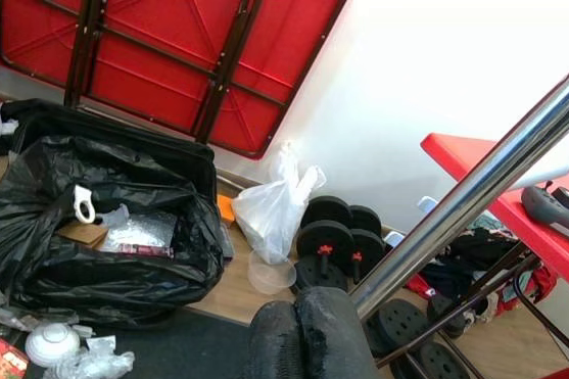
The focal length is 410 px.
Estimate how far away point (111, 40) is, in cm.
107.4
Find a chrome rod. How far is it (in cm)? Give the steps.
Position in the image: (475, 188)
Edges: (471, 172), (496, 197)
Apparent span = √((496 - 471)² + (197 - 172)²) = 35 px
Physical span ≈ 1.4 cm
Distance = focal length × physical span / apparent span = 410 × 1.4 / 35 = 16.4 cm
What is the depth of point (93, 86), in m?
1.147
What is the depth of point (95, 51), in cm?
108.4
